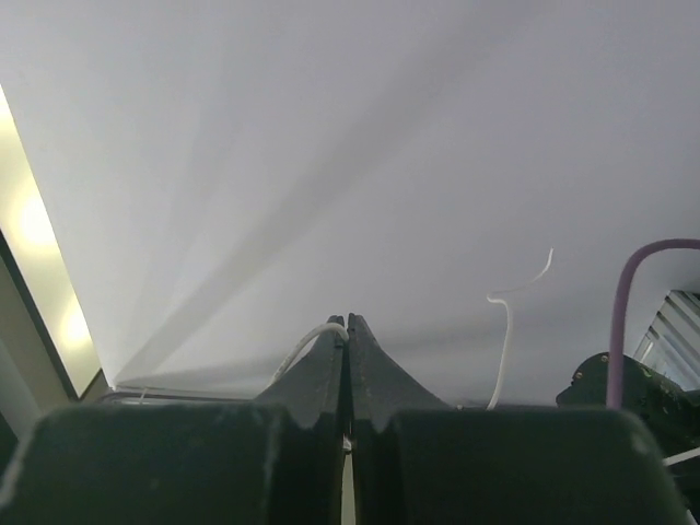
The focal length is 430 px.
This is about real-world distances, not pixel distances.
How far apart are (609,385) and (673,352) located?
18.16 inches

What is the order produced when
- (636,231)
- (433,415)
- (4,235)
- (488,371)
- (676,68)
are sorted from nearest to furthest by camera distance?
(433,415) < (676,68) < (636,231) < (488,371) < (4,235)

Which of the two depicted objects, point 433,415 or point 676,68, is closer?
point 433,415

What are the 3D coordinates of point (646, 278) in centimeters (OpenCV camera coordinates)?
(43.8, 1.5, 62.5)

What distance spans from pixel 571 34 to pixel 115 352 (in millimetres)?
812

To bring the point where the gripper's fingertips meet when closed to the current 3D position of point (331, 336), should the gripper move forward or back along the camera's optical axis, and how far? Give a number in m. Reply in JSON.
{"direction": "back", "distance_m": 0.032}

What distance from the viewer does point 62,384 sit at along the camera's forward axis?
2.212 meters

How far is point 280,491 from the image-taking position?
37 millimetres

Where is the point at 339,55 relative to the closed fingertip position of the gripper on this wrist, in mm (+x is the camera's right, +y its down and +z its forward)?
(-11, -252, 317)

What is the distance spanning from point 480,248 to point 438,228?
72mm

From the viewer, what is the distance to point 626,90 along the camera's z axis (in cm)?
48.0

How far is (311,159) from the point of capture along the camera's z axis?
21.03 inches

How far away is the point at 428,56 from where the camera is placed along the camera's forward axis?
466mm

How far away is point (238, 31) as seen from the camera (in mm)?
456

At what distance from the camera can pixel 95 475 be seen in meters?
0.030

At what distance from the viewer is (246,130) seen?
0.516 meters

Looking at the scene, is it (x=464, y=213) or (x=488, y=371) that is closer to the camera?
(x=464, y=213)

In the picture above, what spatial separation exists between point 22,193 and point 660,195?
224.0cm

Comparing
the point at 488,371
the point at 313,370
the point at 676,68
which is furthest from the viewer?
the point at 488,371

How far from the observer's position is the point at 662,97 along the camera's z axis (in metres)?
0.484

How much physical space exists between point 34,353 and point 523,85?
7.712 ft

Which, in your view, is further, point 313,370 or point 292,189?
point 292,189

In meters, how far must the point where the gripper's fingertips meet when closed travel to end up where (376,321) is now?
0.538

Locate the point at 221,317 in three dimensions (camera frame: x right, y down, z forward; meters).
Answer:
(-0.209, 0.080, 0.687)

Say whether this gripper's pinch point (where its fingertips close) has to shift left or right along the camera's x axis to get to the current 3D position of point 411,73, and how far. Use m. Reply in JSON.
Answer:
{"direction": "right", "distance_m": 0.069}

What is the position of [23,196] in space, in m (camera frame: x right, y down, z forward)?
(-1.424, -0.313, 1.835)

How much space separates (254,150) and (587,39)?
1.294ft
